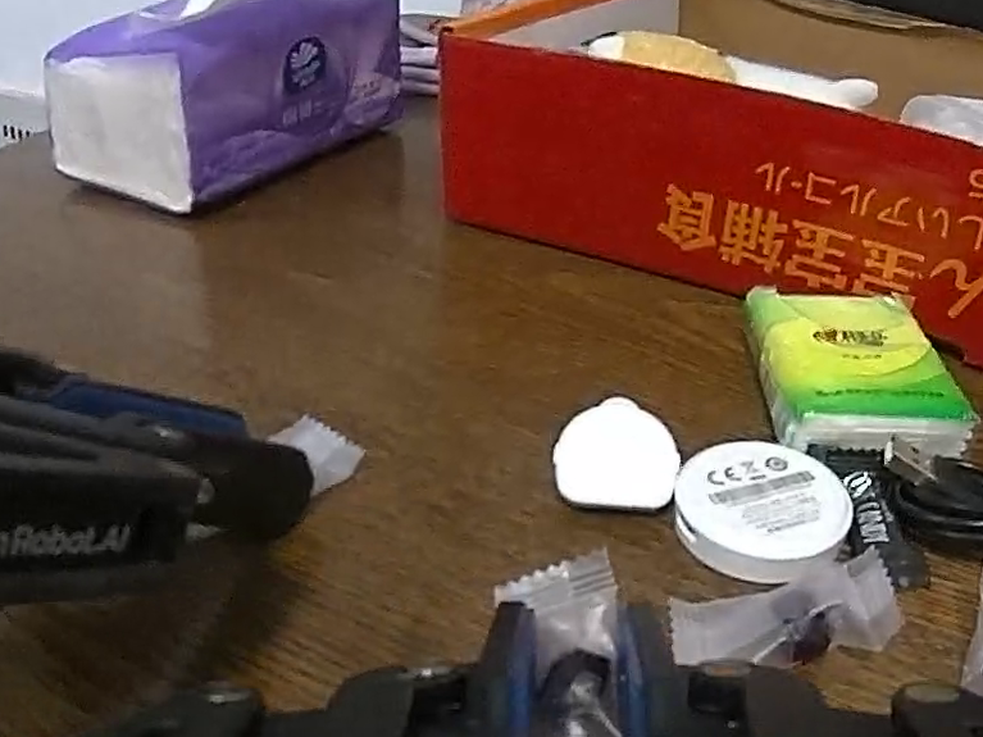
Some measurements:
Question: Point to the open red cardboard box, then give the depth in inches.
Answer: <828, 208>, 10.8 inches

Question: How far off is the green tissue pack from whoever took this picture, in inches?
Answer: ~9.2 inches

